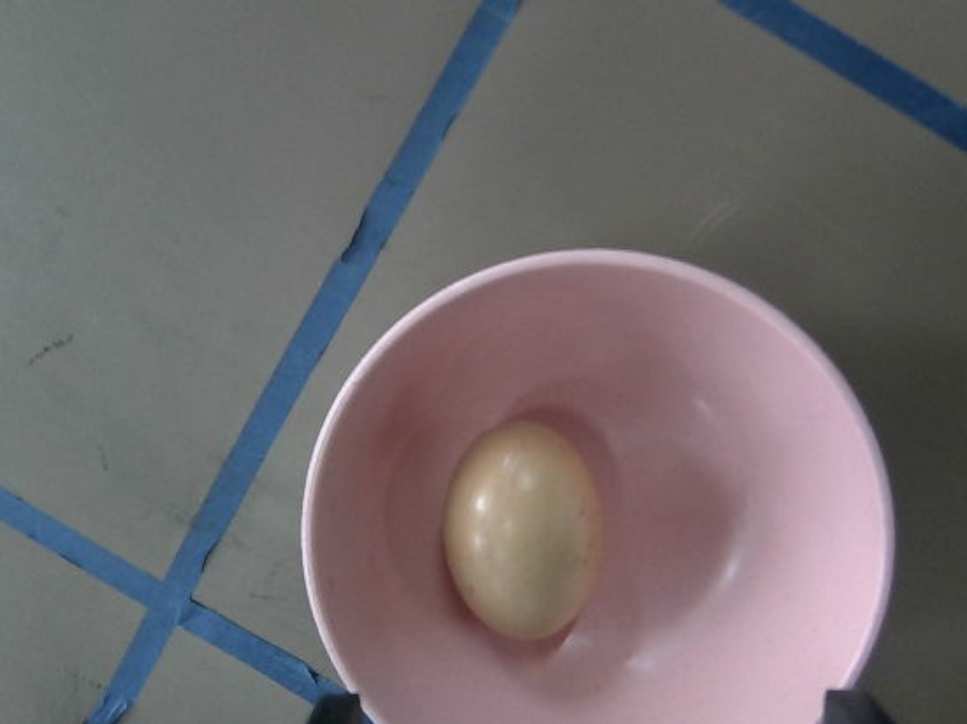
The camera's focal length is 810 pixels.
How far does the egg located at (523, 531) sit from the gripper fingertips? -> About 5.7 cm straight-line.
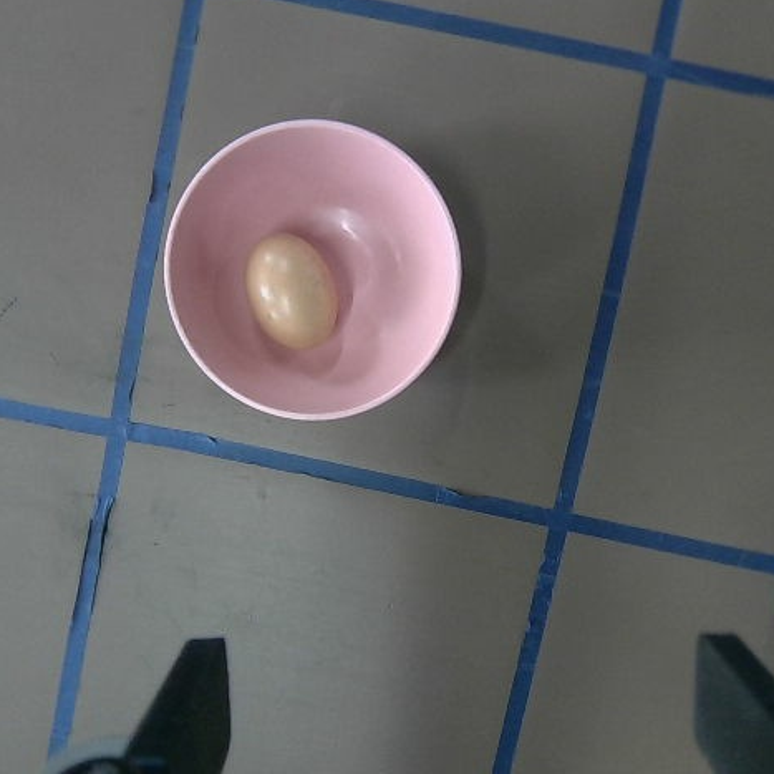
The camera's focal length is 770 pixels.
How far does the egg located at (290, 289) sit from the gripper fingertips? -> About 23.8 cm straight-line.
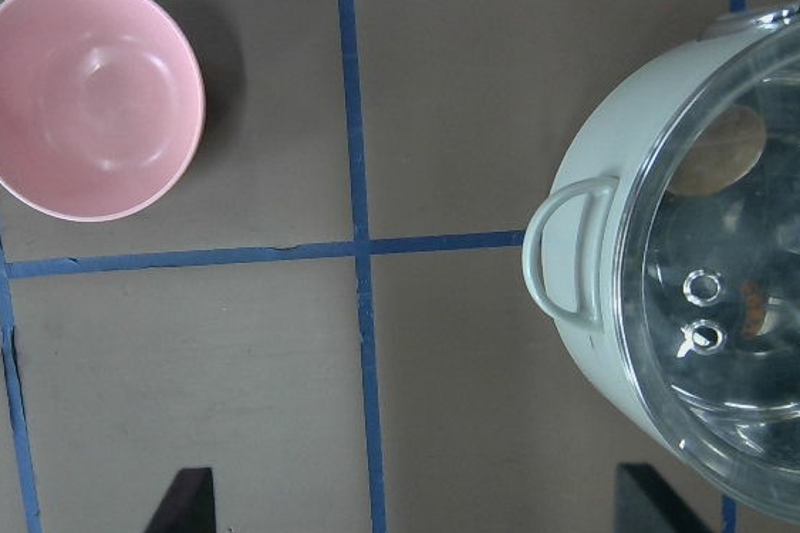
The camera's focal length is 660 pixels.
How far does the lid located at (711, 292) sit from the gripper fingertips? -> About 29.8 cm straight-line.
